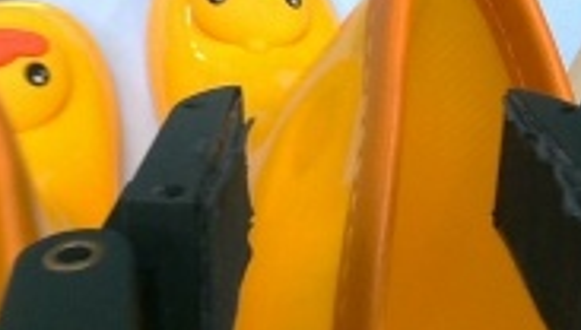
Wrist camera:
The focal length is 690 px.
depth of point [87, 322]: 7 cm.
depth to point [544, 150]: 9 cm.
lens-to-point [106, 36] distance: 30 cm.
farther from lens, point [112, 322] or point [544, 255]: Point [544, 255].
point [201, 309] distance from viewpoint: 8 cm.
